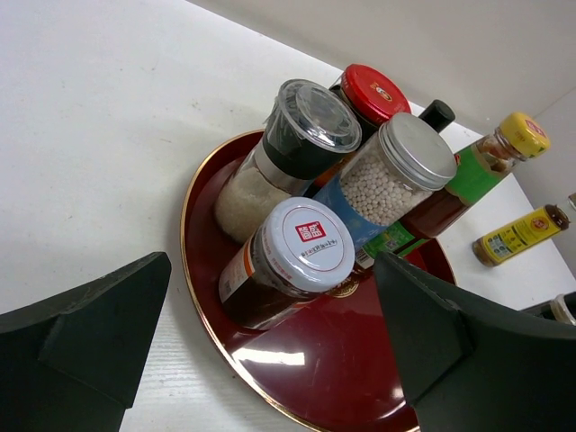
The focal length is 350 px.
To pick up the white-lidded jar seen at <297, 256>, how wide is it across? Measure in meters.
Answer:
0.054 meters
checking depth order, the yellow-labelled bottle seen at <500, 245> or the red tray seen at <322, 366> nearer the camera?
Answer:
The red tray
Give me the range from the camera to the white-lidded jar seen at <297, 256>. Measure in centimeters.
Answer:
20.1 centimeters
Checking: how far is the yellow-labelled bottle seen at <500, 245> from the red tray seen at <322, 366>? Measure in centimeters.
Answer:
32.3 centimeters
